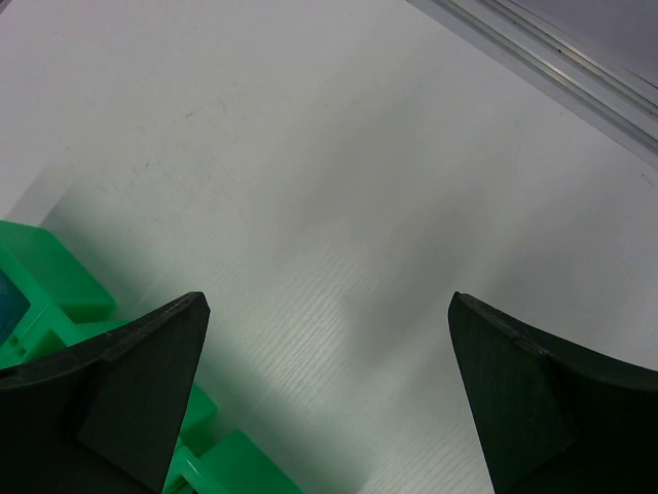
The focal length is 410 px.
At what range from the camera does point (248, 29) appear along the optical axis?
33.9 centimetres

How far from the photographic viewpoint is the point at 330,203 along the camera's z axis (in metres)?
0.30

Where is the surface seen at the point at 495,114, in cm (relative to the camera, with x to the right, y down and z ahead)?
(12.1, -9.3, 28.8)

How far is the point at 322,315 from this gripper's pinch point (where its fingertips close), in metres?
0.15

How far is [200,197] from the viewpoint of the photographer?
0.33 metres

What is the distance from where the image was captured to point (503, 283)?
0.888 feet

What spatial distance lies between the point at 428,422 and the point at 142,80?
1.178 feet

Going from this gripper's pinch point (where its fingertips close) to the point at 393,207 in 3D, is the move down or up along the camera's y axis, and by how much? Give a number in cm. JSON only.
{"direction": "up", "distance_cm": 4.8}

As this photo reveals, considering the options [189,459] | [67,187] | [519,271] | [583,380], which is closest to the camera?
[583,380]

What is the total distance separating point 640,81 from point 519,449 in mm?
332

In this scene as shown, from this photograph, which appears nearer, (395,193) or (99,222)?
(395,193)

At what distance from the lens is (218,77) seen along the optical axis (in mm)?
338

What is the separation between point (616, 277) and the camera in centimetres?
25.7

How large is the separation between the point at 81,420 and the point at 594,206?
0.30 meters

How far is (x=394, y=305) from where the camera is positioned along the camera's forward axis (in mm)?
283

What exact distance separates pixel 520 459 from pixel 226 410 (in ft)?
0.81

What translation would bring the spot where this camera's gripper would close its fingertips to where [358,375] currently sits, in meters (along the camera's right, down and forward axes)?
(0.023, 0.069, 0.132)

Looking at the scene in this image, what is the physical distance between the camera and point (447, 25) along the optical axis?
305mm

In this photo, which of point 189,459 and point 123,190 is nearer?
point 189,459

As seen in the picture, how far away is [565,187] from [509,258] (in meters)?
0.06

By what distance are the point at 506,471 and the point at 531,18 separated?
355 mm

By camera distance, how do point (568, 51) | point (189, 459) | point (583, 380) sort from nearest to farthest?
point (583, 380)
point (189, 459)
point (568, 51)

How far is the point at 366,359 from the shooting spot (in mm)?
282

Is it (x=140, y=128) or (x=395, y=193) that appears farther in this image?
(x=140, y=128)

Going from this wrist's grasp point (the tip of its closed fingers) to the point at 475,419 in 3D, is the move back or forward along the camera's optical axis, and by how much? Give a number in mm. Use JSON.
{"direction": "back", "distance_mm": 29}

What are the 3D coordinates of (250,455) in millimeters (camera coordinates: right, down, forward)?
(-51, 144, 275)

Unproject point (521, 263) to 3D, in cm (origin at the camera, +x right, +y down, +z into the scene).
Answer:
(13.2, 1.2, 27.0)
